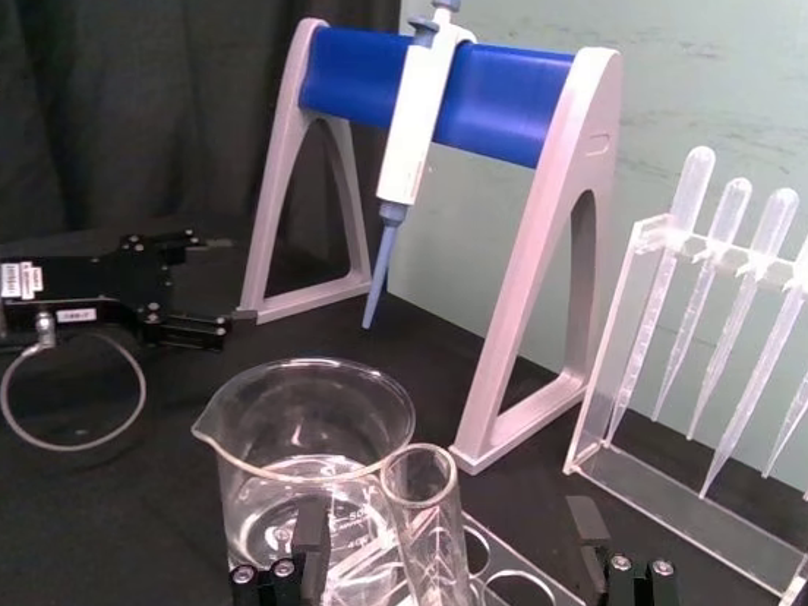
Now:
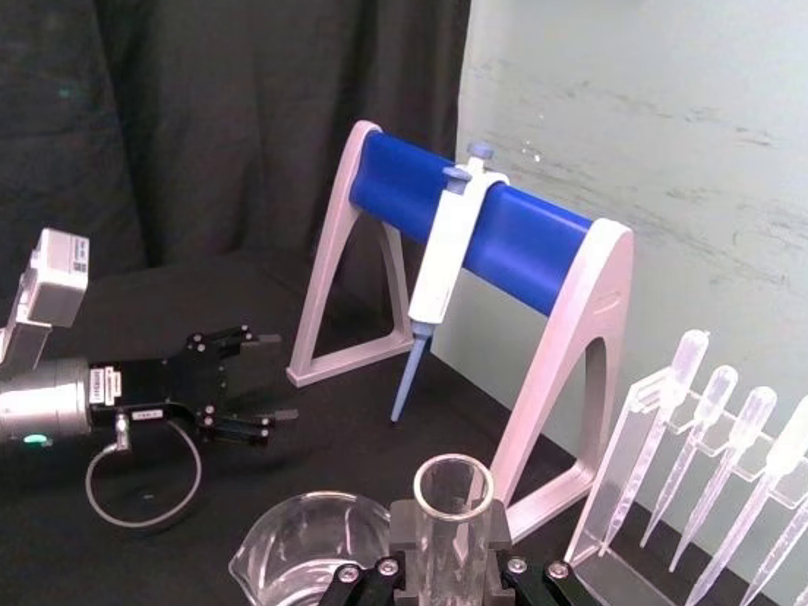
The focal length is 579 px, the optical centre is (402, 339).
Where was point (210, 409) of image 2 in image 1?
[154, 305]
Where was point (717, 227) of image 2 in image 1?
[670, 148]
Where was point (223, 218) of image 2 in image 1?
[153, 178]
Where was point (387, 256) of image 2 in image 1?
[340, 181]
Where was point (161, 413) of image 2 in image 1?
[94, 314]
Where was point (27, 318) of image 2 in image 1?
out of view
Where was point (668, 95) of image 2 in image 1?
[611, 21]
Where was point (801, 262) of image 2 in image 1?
[755, 171]
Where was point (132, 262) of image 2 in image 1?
[51, 225]
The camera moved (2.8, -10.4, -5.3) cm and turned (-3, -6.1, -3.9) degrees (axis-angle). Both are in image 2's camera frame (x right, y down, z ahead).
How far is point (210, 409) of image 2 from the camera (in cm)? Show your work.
In image 1: (154, 305)
Lens distortion: small
Without the rotation = (154, 305) rotated by (3, 6.1, 3.9) degrees = (227, 262)
Shift in y = 262 - 409 = -147 px
Pixels from centre = 262 - 339 = -77 px
Depth = (focal length * move down - pixels from centre * move ahead) / shift = (579 * (-10.4) - (-77) * (-5.3)) / (-147) = (-6021.6 - 408.1) / (-147) = -6429.7 / (-147) = 43.7 cm
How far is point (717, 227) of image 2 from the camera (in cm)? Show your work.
In image 1: (670, 148)
Lens distortion: small
Without the rotation = (670, 148) rotated by (3, 6.1, 3.9) degrees = (770, 124)
Shift in y = 124 - 227 = -103 px
Pixels from centre = 124 - 339 = -215 px
Depth = (focal length * move down - pixels from centre * move ahead) / shift = (579 * (-10.4) - (-215) * (-5.3)) / (-103) = (-6021.6 - 1139.5) / (-103) = -7161.1 / (-103) = 69.5 cm
